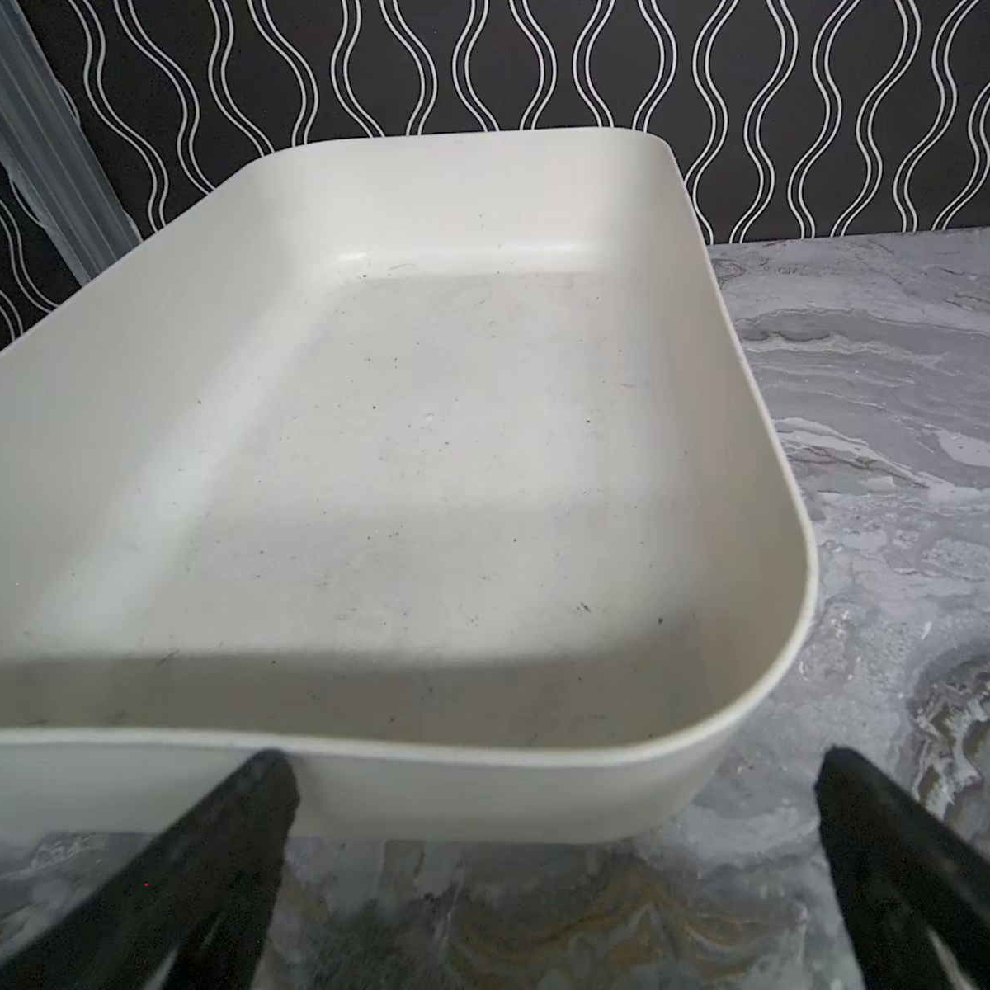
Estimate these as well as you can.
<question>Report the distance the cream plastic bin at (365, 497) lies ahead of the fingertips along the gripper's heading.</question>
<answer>15.4 cm ahead.</answer>
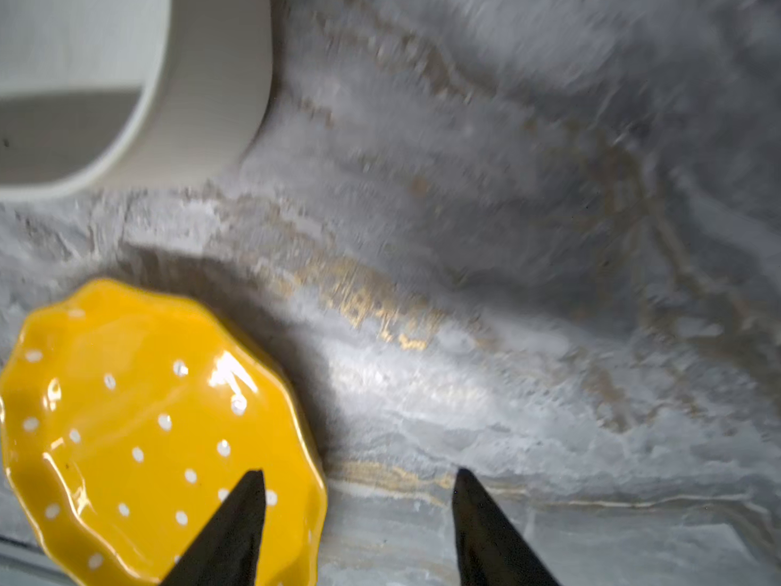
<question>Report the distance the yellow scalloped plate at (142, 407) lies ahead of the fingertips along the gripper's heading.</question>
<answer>8.8 cm ahead.</answer>
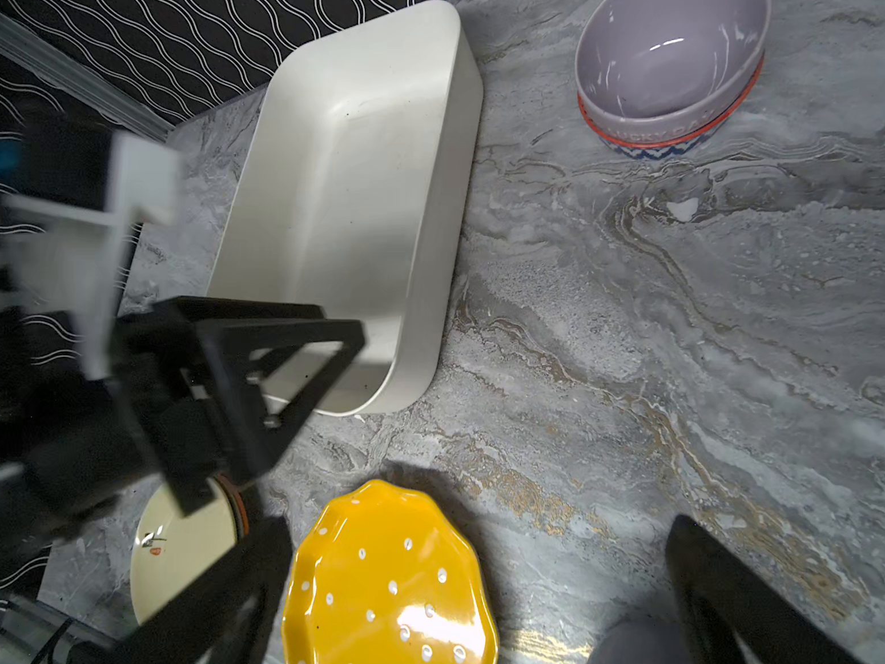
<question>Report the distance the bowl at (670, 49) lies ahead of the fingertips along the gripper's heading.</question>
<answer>28.2 cm ahead.</answer>
